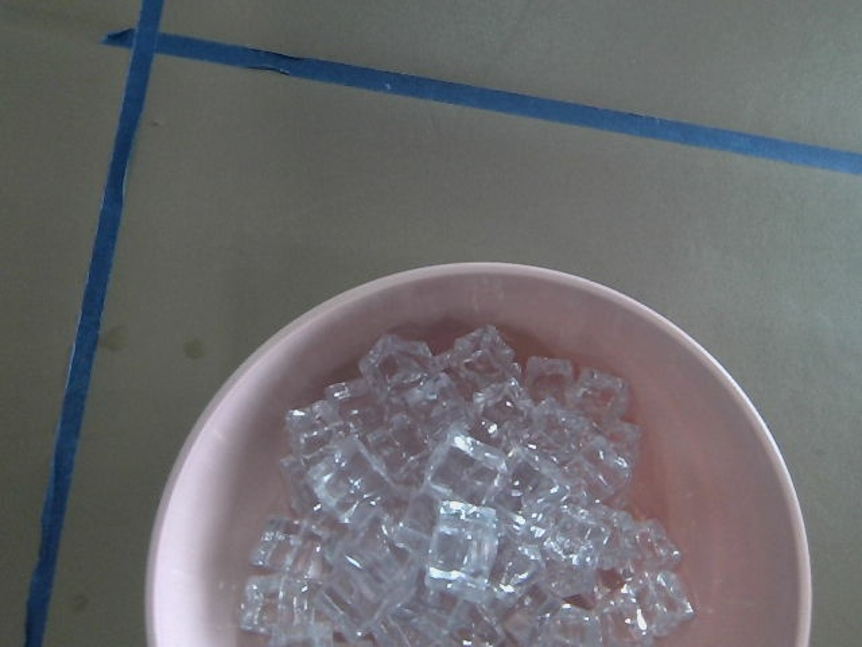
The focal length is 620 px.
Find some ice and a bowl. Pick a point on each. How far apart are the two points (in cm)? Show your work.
Ice: pixel (468, 472), depth ≈ 24.0 cm
Bowl: pixel (714, 479), depth ≈ 22.0 cm
Gap across the image ≈ 8.6 cm
Depth gap = 24.0 - 22.0 = 2.0 cm
Total distance = √(gap across the image² + depth gap²) = √(8.6² + 2.0²) = 8.8 cm
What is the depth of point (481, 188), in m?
0.291
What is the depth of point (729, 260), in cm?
29.4
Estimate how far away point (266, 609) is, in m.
0.238
